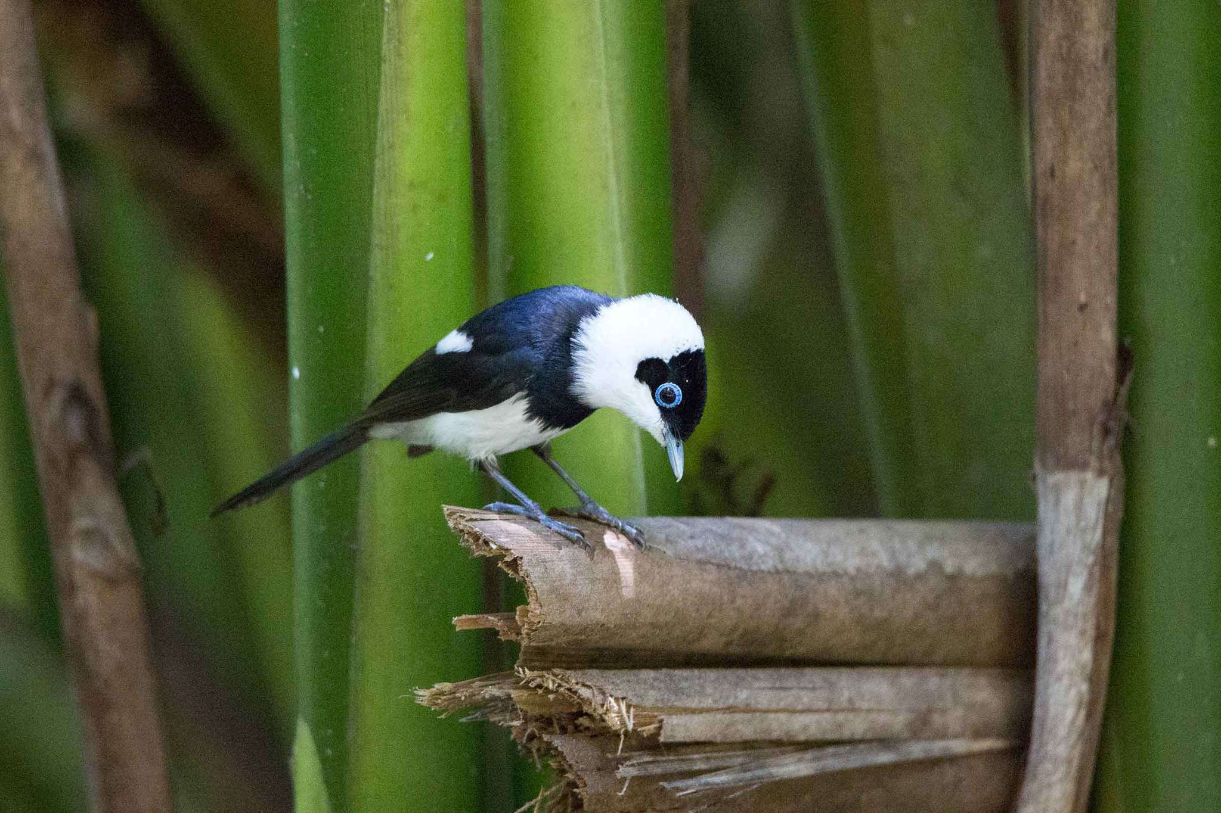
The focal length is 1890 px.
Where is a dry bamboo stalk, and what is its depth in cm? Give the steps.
Position in the image: (752, 701)
Endpoints: (420, 701), (1026, 706)
Size in pixels = √((1026 − 420)² + (706 − 701)²) = 606 px
Actual size ≈ 15.7 cm
Depth = focal length × actual size / size in pixels = 1890 × 15.7 / 606 = 49.0 cm
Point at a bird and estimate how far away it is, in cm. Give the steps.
Position in the image: (531, 391)
Endpoints: (213, 512), (703, 348)
Size in pixels = √((703 − 213)² + (512 − 348)²) = 517 px
Actual size ≈ 14.3 cm
Depth = focal length × actual size / size in pixels = 1890 × 14.3 / 517 = 52.3 cm
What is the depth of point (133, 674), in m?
0.584
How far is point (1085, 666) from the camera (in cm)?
51.2
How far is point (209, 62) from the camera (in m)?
0.646
